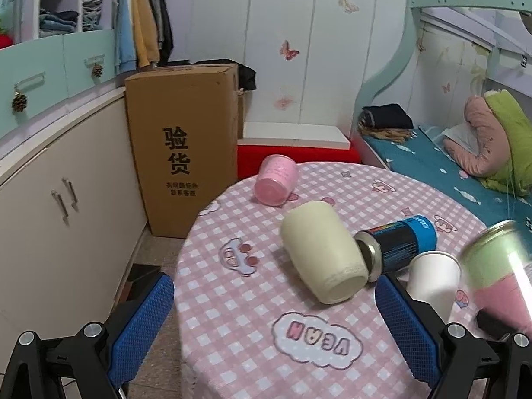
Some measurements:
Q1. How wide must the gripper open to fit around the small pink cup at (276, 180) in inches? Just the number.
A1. 2.4

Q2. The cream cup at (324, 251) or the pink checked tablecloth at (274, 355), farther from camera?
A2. cream cup

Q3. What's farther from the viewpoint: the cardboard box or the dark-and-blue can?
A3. cardboard box

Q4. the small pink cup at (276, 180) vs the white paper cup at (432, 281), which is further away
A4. small pink cup

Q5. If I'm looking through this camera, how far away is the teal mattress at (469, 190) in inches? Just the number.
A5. 42.8

